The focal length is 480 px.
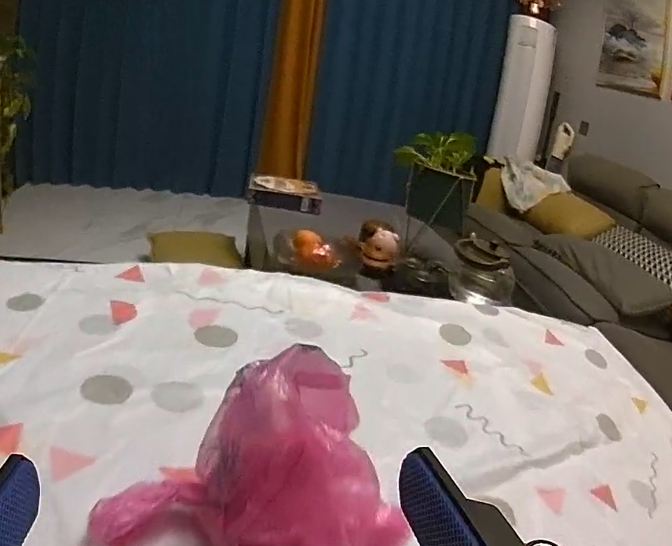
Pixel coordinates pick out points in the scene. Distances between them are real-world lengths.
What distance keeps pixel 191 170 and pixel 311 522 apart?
9.991 feet

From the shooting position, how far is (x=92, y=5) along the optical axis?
7.878 ft

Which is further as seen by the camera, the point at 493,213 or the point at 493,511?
the point at 493,213

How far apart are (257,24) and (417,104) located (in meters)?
1.175

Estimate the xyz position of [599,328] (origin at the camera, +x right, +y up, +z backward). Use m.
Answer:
(0.907, -0.153, -1.441)

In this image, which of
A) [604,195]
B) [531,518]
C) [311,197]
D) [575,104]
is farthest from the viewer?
[575,104]

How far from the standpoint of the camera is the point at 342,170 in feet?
10.527

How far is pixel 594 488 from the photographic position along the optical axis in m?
0.280

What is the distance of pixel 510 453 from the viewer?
0.296 meters

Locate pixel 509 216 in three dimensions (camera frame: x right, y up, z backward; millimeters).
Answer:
(999, 334, -2606)

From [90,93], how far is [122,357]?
2956mm

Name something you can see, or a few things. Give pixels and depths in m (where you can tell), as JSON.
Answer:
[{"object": "grey sofa", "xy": [668, 382]}, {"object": "crumpled pink plastic bag", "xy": [280, 481], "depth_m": 0.157}, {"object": "coffee table", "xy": [347, 214], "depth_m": 1.650}]

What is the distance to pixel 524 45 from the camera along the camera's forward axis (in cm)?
285.0

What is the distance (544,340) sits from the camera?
19.08 inches

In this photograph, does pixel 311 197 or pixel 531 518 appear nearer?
pixel 531 518

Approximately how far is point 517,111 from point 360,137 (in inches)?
44.25

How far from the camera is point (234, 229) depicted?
2515 mm

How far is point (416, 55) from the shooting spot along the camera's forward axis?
3.018 metres
